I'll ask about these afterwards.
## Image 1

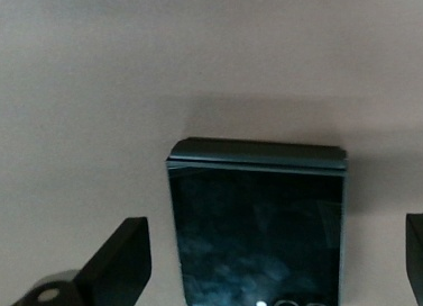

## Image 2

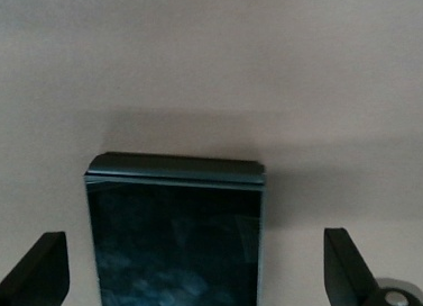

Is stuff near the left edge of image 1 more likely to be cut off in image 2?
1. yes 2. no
1.
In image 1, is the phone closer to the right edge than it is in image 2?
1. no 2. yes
2.
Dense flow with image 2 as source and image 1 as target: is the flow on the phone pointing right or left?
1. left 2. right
2.
